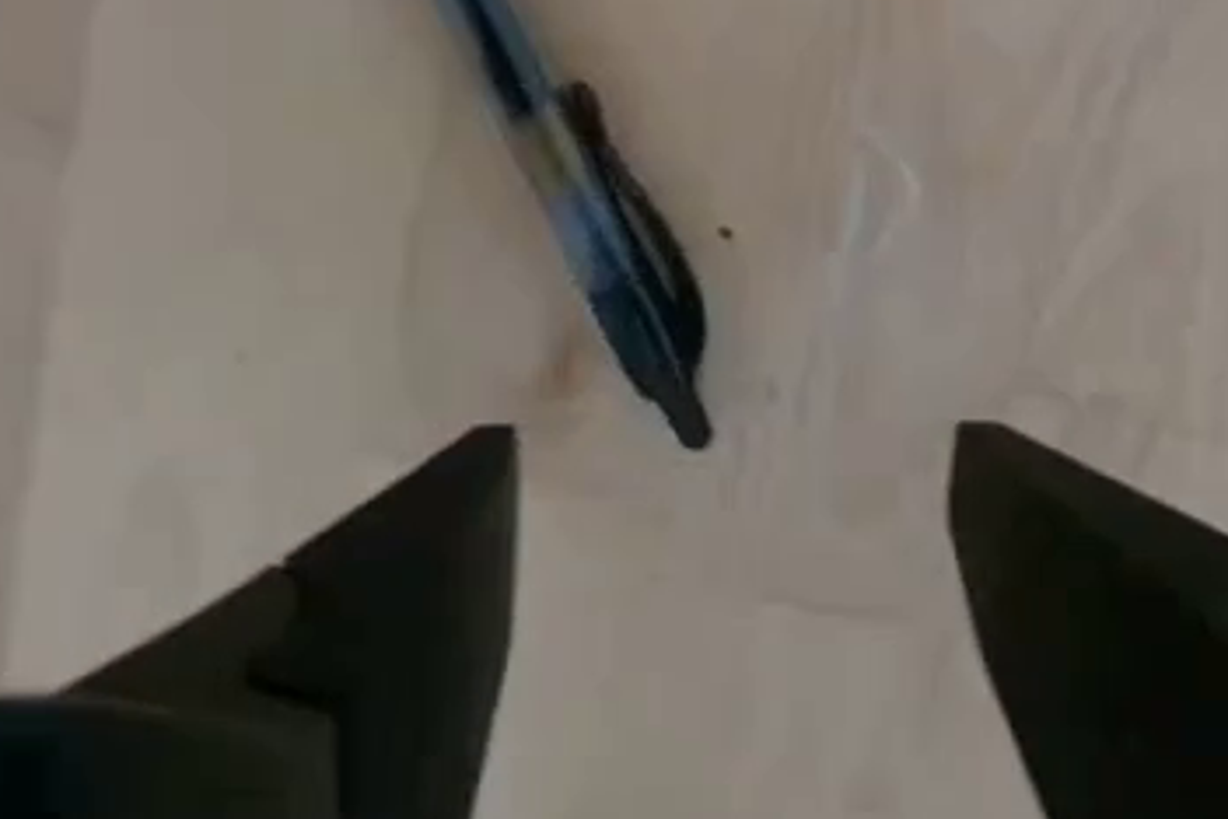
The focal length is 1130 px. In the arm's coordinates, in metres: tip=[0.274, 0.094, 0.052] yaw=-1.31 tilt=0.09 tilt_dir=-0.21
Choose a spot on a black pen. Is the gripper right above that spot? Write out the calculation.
Black pen: pixel (624, 253)
Spot straight below the gripper: (684, 300)
Error right in the picture ~ -0.008 m
Error up in the picture ~ 0.007 m
Picture right, in the arm's axes = (cos(yaw), sin(yaw)) = (cos(-1.31), sin(-1.31)) = (0.258, -0.966)
Picture up, in the arm's axes = (-sin(yaw), cos(yaw)) = (0.966, 0.258)
Move = error right * picture right + error up * picture up = -0.008 * (0.258, -0.966) + 0.007 * (0.966, 0.258) = (0.005, 0.010) m
Goal = tip + move = (0.274, 0.094) + (0.005, 0.010) = (0.279, 0.104) m
Length of the move = sqrt(0.005**2 + 0.010**2) = 0.011 m
Lined up (within 0.02 m)? 0.011 < 0.02, so yes
